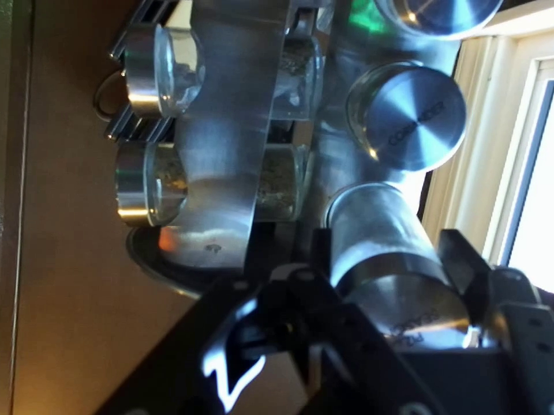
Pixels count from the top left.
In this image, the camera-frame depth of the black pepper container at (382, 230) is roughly 16 cm.
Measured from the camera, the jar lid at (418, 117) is 19 cm away.
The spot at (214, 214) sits 23 cm from the camera.
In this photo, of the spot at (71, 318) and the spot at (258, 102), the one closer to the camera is the spot at (258, 102).
